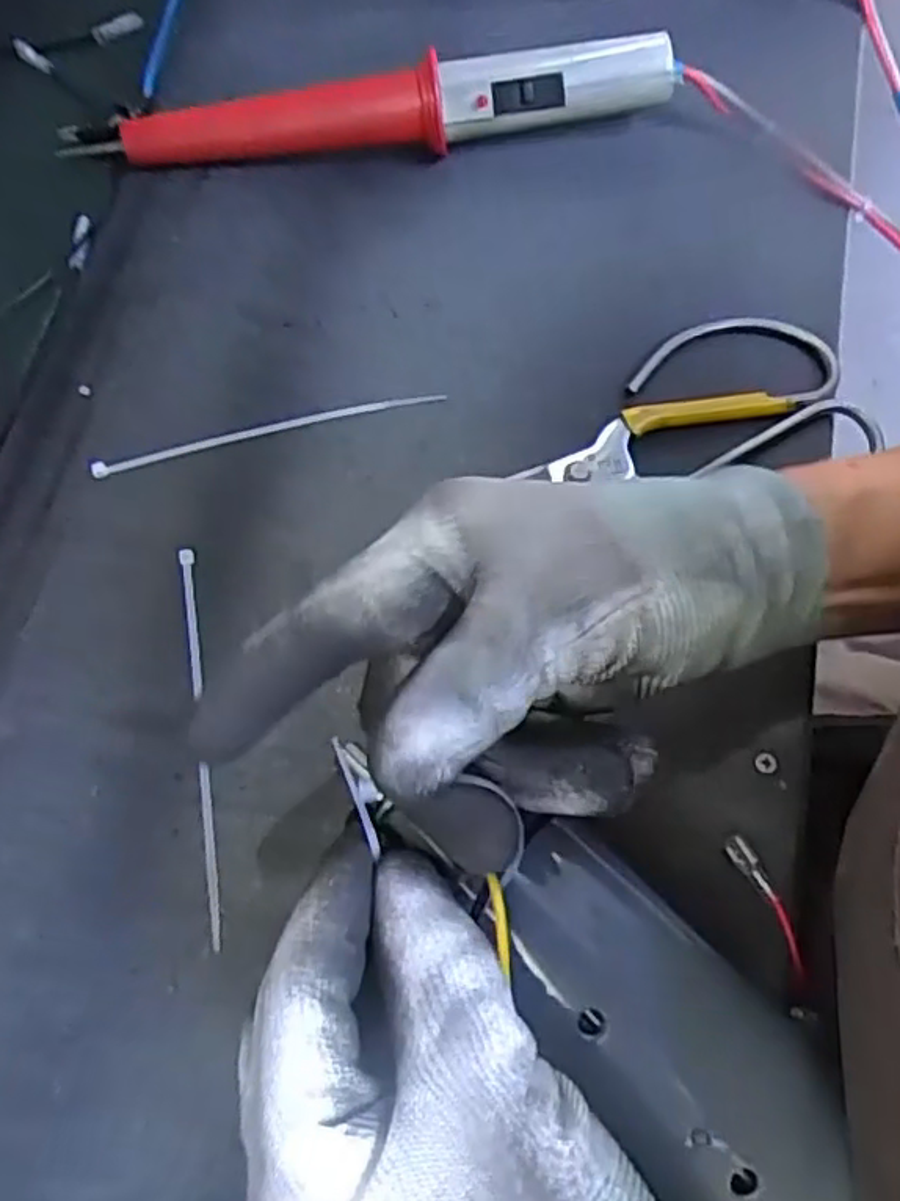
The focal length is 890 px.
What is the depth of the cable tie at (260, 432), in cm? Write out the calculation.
Edges: (88, 472), (445, 395)
Real size: about 15.5 cm
Apparent size = sqrt((445 - 88)^2 + (472 - 395)^2) = 365 px
Depth = focal length * real size / apparent size = 890 * 15.5 / 365 = 37.8 cm
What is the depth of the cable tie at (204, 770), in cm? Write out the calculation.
Edges: (186, 548), (217, 953)
Real size: about 15.1 cm
Apparent size = sqrt((217 - 186)^2 + (953 - 548)^2) = 406 px
Depth = focal length * real size / apparent size = 890 * 15.1 / 406 = 33.1 cm
